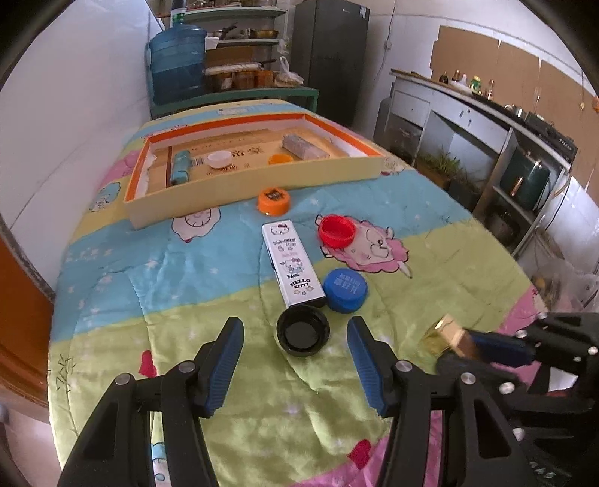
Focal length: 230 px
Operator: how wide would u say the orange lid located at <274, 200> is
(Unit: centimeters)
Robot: 3.0 cm
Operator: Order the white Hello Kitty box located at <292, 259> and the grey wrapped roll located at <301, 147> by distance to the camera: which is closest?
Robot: the white Hello Kitty box
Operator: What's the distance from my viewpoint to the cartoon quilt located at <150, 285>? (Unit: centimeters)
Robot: 14.5 cm
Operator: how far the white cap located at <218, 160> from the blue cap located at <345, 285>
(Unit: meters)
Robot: 0.219 m
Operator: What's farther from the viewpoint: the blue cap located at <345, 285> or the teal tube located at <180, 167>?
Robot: the teal tube
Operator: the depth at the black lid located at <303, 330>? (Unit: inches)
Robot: 5.1 in
